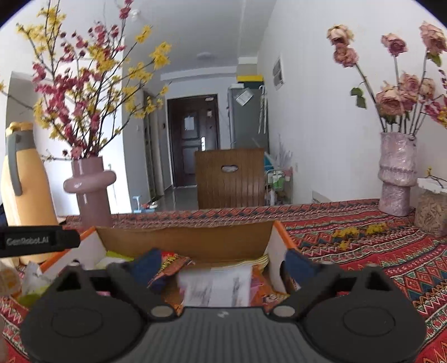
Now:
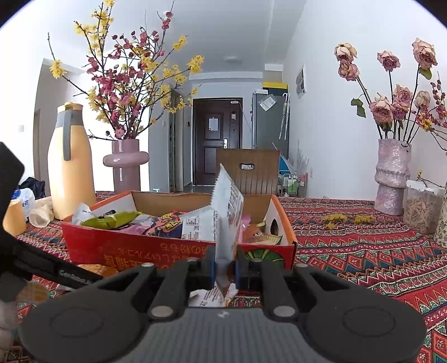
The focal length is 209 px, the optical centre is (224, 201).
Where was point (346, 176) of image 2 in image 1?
[337, 169]
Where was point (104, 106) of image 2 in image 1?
[55, 121]
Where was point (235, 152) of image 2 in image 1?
[215, 154]
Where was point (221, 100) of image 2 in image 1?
[195, 98]
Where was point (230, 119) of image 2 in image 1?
[206, 116]
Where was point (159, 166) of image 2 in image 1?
[136, 172]
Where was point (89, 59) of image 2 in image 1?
[34, 65]
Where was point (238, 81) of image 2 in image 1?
[211, 77]
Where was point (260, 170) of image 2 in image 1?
[244, 171]
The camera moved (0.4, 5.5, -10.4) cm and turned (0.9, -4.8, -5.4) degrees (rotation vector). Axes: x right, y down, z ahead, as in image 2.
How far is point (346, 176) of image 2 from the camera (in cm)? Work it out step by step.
In image 1: (337, 169)
Lens distortion: too large to triangulate
Estimated depth ≈ 111.8 cm
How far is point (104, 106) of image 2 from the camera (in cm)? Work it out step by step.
In image 1: (55, 121)
Lens distortion: too large to triangulate
Estimated depth ≈ 43.8 cm
